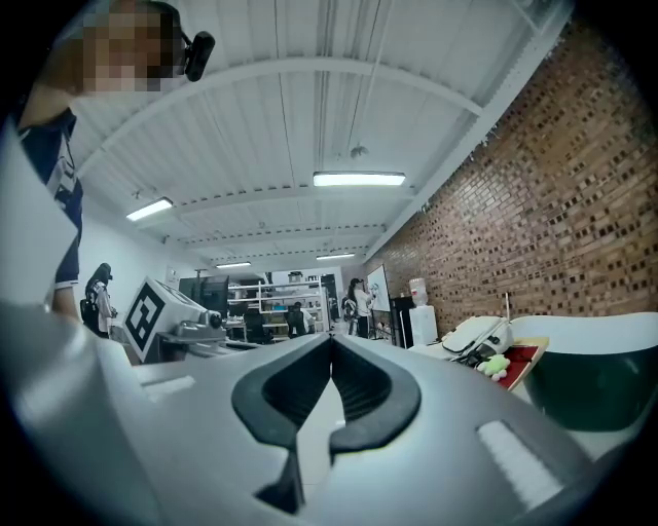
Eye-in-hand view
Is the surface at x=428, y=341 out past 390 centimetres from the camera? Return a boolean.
False

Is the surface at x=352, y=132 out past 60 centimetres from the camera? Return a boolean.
True

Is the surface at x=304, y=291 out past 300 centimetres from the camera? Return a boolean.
True

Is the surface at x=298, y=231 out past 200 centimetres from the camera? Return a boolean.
True

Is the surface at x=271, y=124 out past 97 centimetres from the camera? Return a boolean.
True

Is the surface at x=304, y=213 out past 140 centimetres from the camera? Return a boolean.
True

